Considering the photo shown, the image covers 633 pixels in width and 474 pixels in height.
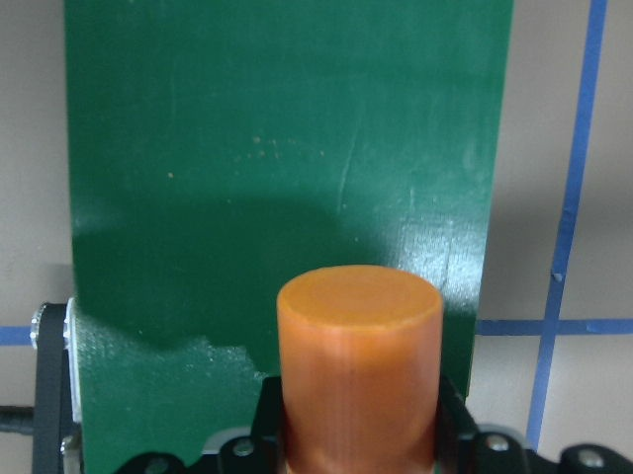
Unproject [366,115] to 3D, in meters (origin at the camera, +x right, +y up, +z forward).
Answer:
(0.016, 0.043, 0.160)

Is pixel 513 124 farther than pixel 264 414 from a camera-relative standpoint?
Yes

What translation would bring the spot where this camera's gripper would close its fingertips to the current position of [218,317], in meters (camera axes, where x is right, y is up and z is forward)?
(-0.049, 0.029, 0.006)

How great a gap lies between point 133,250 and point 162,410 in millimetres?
62

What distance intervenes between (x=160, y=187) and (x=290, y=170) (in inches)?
1.73

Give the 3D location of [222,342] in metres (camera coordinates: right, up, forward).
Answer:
(-0.036, -0.038, 0.168)

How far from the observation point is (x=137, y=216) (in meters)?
0.15

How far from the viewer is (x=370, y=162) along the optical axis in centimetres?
16.3

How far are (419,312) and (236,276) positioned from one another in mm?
75

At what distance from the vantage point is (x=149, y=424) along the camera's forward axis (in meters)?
0.17

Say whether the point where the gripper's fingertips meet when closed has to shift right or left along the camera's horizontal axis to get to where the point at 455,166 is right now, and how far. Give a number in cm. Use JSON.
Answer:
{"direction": "right", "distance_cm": 3.7}

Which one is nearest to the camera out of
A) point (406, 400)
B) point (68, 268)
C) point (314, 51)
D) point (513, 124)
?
point (406, 400)

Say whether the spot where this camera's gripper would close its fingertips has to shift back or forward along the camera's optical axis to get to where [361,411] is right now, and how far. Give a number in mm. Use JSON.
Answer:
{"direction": "back", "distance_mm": 51}

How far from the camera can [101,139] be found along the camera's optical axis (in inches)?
5.85

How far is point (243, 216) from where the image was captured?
160mm

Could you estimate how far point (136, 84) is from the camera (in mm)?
147

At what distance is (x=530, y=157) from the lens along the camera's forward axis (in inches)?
9.99

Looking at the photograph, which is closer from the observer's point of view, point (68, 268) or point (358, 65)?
point (358, 65)

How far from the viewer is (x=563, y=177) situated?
0.26 m

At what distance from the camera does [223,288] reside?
0.16m

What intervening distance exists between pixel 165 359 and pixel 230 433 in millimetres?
58

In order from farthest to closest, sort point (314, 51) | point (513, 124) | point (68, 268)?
point (513, 124), point (68, 268), point (314, 51)

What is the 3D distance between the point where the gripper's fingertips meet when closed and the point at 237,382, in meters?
0.04

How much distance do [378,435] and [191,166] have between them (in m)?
0.10

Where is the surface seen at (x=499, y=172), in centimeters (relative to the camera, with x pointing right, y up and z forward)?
(9.9, 3.7, 25.3)

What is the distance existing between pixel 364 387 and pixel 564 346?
22.5 cm

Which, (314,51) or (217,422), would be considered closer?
(314,51)
